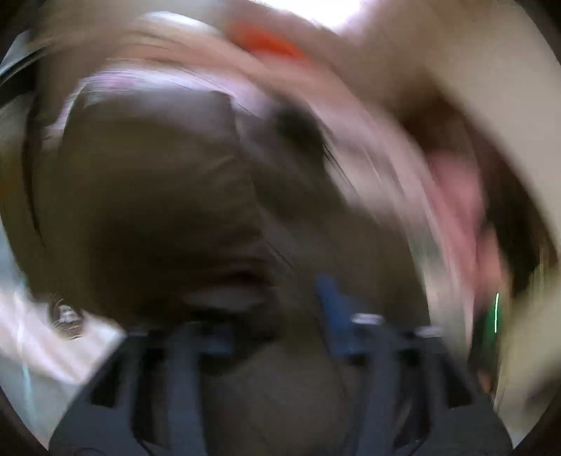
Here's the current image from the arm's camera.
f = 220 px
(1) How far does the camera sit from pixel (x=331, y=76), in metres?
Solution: 1.104 metres
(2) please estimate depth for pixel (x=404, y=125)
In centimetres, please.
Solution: 146.7 centimetres
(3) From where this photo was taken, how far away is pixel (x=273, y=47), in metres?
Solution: 0.930 metres
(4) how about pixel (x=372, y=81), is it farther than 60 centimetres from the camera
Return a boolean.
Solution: true
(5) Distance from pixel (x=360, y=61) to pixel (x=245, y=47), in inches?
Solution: 32.0 inches
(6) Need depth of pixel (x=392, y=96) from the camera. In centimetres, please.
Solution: 134.6 centimetres
